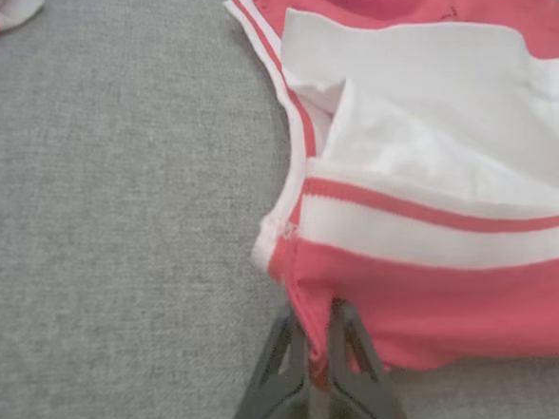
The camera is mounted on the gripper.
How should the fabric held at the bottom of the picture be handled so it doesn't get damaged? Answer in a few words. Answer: Grip gently, avoid yanking
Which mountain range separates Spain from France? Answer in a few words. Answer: The Pyrenees
How far from the camera would you say the point seen at (457,120) is? Answer: 0.162 metres.
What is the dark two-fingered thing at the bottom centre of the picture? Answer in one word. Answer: Gripper
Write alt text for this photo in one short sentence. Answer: A gripper pinches the edge of a red and white striped cloth over a grey surface.
Depth order question: does pixel (441,182) come after pixel (288,418) going away from the camera? (yes/no) Answer: Yes.
